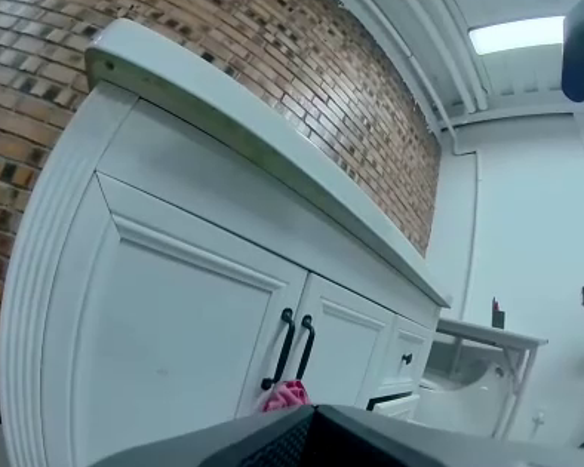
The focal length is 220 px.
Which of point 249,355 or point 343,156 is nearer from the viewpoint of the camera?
point 249,355

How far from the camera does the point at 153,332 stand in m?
0.20

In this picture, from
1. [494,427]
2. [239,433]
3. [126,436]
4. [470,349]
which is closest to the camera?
[239,433]

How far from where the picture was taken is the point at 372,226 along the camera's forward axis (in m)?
0.35

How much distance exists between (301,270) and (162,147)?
0.759ft

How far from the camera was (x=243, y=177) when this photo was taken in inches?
10.87

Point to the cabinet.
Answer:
[154,338]

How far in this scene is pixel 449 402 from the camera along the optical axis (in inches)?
23.45

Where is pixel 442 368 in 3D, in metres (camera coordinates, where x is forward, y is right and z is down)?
(1.151, 1.042, 0.878)

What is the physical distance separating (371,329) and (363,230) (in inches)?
8.55

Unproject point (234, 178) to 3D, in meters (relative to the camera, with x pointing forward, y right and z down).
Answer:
(0.270, -0.067, -0.066)

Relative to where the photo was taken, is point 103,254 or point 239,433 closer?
point 239,433

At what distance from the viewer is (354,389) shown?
1.263 feet

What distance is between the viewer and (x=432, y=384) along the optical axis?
25.90 inches

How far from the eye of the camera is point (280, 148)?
25.6cm

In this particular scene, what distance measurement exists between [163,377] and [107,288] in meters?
0.12

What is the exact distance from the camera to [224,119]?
227 mm

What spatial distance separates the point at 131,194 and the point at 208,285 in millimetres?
125
